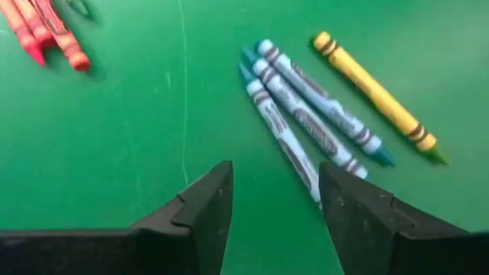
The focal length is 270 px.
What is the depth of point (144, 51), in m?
0.150
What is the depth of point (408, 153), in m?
0.138
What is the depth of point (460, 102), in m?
0.141
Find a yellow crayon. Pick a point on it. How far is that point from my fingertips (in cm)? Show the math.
Where the fingertips would meet: at (277, 173), depth: about 11.0 cm
Yellow crayon: at (375, 97), depth: about 13.7 cm
Forward = object depth - fingertip depth = 13.7 - 11.0 = 2.7 cm
Right of the fingertips: about 5.2 cm
Down from the fingertips: about -3.3 cm
Total distance = sqrt(forward^2 + right^2 + down^2) = sqrt(2.7^2 + 5.2^2 + (-3.3)^2) = 6.7 cm
